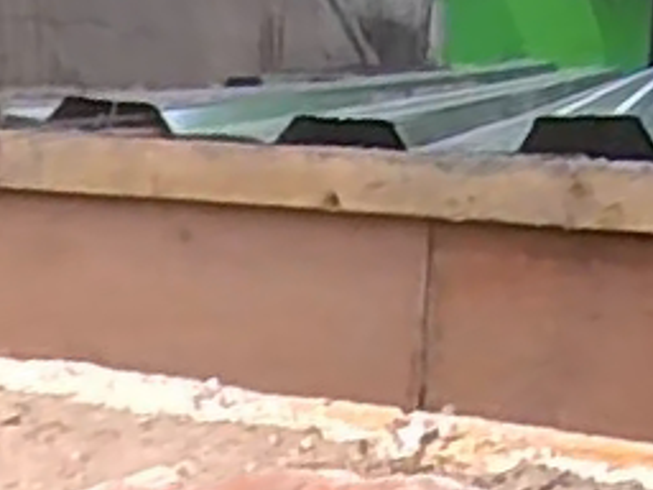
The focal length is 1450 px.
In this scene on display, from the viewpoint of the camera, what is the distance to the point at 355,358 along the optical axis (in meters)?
1.33

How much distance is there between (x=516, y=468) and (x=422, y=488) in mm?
93

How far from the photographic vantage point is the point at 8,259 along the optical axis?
4.546 feet

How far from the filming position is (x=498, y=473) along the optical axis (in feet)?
1.24

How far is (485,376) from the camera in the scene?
4.305 feet

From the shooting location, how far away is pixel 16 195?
4.515 feet

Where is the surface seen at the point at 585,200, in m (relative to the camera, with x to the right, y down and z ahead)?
(0.222, -0.038, 1.245)

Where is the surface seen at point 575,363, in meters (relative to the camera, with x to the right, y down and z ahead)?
(0.222, 0.106, 1.293)

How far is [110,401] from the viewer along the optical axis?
0.41 metres

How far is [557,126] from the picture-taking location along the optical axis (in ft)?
6.56

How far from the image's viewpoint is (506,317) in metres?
1.30

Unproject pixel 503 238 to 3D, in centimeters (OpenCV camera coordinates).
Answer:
(15.7, -0.5, 128.5)

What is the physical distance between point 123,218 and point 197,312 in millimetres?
112

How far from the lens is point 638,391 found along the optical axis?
4.209 ft
